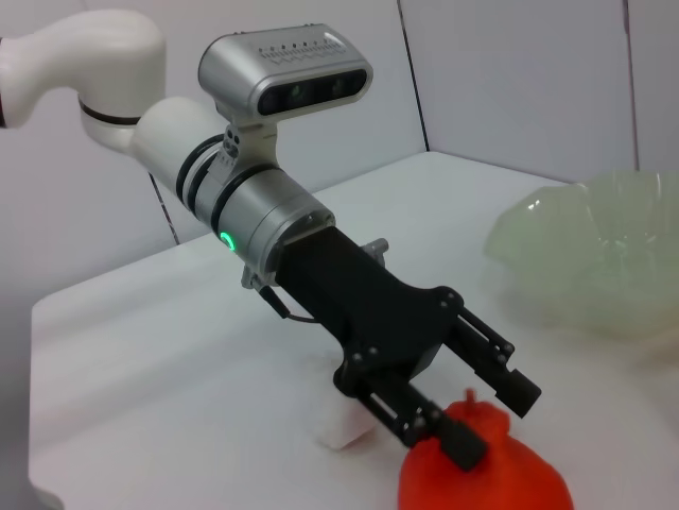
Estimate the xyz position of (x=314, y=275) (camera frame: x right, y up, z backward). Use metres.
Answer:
(-0.017, -0.010, -0.348)

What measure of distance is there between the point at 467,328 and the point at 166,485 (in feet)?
0.77

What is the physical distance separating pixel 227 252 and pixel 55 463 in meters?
0.37

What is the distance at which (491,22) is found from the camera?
75.8 cm

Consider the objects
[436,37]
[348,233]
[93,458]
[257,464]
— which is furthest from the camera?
[436,37]

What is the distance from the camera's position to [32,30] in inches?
29.75

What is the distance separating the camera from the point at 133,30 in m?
0.43

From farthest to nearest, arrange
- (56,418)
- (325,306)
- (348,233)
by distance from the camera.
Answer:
1. (348,233)
2. (56,418)
3. (325,306)

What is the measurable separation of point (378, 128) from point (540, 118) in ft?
0.95

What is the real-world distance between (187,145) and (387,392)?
20.6cm

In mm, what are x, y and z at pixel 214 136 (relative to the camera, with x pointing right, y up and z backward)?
(-83, 76, -407)

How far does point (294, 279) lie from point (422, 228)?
1.281ft

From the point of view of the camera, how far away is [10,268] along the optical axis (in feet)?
2.69

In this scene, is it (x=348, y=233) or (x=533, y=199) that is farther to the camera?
(x=348, y=233)

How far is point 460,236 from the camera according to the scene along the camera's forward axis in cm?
68.5

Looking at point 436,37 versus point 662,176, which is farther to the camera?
point 436,37

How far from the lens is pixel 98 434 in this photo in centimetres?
51.4

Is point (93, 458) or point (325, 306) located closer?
point (325, 306)

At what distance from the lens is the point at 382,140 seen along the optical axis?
0.98 m

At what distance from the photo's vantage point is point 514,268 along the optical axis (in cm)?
49.7

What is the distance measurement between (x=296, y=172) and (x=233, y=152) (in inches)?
22.32

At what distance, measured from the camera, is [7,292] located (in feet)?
2.71

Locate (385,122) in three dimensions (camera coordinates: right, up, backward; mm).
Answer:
(59, 203, -974)
